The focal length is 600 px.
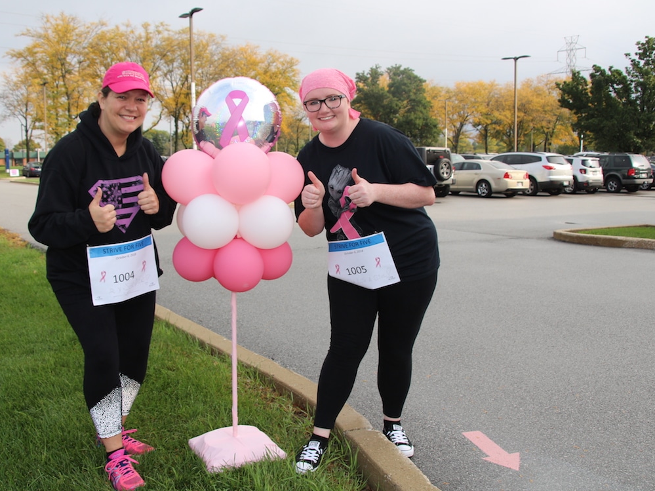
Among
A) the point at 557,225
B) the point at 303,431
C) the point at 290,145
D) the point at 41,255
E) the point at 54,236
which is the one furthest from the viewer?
the point at 290,145

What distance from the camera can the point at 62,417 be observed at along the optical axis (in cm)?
300

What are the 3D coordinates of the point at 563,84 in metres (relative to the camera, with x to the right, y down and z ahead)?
(14.67, -10.01, 37.82)

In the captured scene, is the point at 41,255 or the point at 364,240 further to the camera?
the point at 41,255

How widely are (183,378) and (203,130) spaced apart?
1.61m

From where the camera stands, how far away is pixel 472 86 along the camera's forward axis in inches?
2335

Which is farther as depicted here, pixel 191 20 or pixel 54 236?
pixel 191 20

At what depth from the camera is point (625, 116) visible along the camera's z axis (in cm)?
3540

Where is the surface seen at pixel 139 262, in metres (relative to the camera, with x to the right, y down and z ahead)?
(-0.82, 0.07, 2.59)

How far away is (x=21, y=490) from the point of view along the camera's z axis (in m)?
2.39

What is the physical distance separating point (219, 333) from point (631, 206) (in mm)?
17290

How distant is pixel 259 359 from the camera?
406 centimetres

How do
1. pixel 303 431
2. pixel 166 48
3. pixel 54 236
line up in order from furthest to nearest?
pixel 166 48
pixel 303 431
pixel 54 236

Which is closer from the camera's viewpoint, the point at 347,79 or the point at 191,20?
the point at 347,79

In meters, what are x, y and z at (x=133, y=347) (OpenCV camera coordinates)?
(-0.91, 0.48, 2.78)

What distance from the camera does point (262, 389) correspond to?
3.63 m

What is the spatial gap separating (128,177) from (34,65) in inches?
1763

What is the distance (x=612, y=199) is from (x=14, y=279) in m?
20.5

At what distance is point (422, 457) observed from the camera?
306cm

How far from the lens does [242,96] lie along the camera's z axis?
2656 millimetres

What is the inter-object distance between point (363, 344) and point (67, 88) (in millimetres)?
44085

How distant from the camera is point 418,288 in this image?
264cm

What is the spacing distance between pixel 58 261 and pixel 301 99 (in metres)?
1.23
